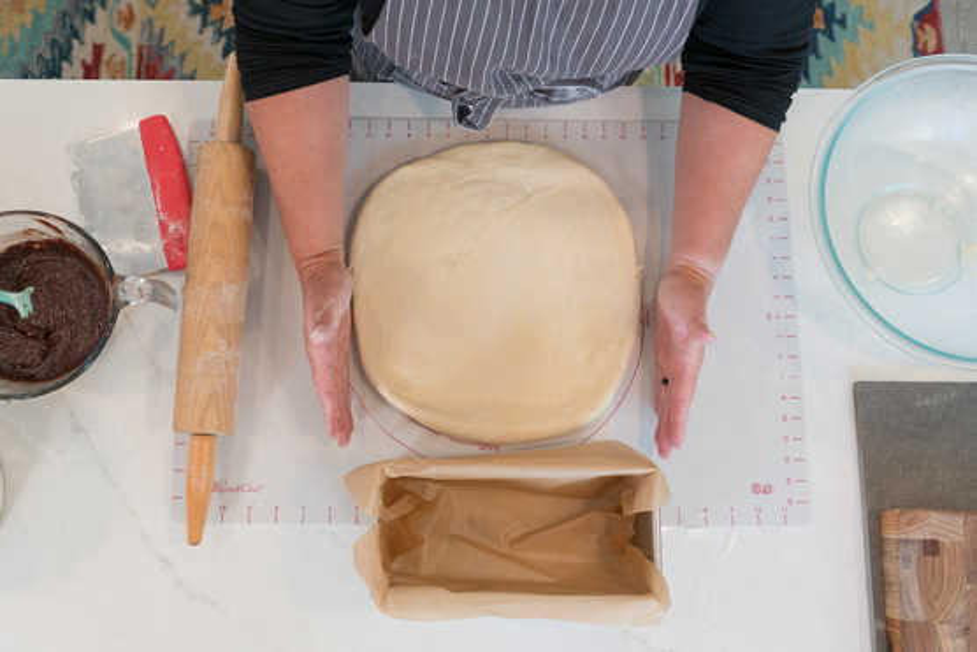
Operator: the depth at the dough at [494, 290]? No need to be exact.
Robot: About 665 mm.
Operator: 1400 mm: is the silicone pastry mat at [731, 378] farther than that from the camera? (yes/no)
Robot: No.
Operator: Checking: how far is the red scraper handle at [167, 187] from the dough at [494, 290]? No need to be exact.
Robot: About 331 mm.
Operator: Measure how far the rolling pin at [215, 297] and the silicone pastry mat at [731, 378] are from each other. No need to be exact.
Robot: About 487 mm.
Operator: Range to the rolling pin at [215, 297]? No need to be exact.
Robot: About 622 mm.
